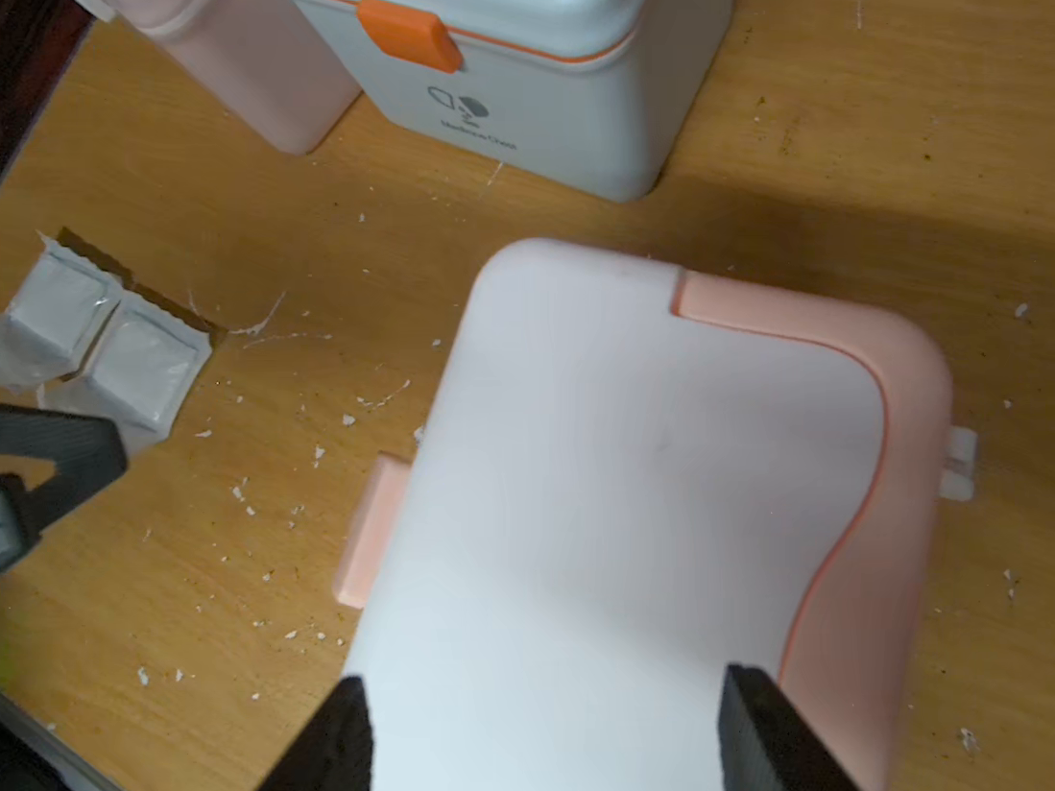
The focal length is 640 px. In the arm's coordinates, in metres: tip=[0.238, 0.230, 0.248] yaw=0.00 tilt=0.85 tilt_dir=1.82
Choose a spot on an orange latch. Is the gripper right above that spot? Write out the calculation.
Orange latch: pixel (404, 30)
Going straight down, the gripper lands at: (623, 658)
Error right in the picture ≈ -0.095 m
Error up in the picture ≈ 0.242 m
Picture right, in the arm's axes = (cos(yaw), sin(yaw)) = (cos(0.00), sin(0.00)) = (1.000, 0.000)
Picture up, in the arm's axes = (-sin(yaw), cos(yaw)) = (0.000, 1.000)
Move = error right · picture right + error up · picture up = -0.095 · (1.000, 0.000) + 0.242 · (0.000, 1.000) = (-0.095, 0.242) m
Target = tip + move = (0.238, 0.230) + (-0.095, 0.242) = (0.143, 0.472) m
Distance to move = √((-0.095)² + 0.242²) = 0.260 m
Lined up (within 0.02 m)? 0.260 ≥ 0.02, so no
